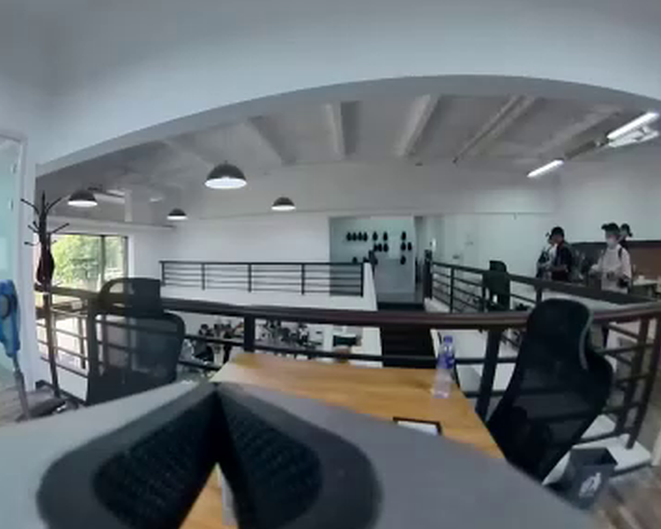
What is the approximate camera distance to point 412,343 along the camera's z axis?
496.0cm

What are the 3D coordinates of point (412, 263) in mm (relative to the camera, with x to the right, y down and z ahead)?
(1923, -14, 6923)

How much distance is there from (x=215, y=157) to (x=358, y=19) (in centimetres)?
458.7

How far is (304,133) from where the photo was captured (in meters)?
4.949

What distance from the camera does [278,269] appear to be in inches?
257.68

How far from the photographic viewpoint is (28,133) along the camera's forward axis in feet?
4.312

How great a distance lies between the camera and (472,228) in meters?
6.437

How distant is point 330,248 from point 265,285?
5.742 ft

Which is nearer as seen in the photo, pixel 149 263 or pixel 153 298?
pixel 153 298

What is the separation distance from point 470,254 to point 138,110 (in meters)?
6.719

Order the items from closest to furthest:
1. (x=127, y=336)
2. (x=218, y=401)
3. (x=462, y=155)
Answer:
(x=218, y=401) → (x=127, y=336) → (x=462, y=155)

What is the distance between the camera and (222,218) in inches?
247.73

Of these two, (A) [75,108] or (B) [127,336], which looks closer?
(B) [127,336]

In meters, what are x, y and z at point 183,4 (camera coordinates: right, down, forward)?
(-0.877, -1.895, 1.362)

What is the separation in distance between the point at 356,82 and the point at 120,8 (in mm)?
2098

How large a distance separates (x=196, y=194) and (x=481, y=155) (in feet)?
21.659

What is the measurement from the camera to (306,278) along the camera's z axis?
6.642 metres

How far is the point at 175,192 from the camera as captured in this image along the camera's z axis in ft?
19.119

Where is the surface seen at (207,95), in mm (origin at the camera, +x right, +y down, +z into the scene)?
(-670, -1026, 1405)

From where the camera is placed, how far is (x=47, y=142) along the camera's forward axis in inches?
57.82

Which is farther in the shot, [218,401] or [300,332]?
[300,332]

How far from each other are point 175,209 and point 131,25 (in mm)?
5101

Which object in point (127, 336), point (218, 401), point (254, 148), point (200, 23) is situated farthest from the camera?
point (254, 148)
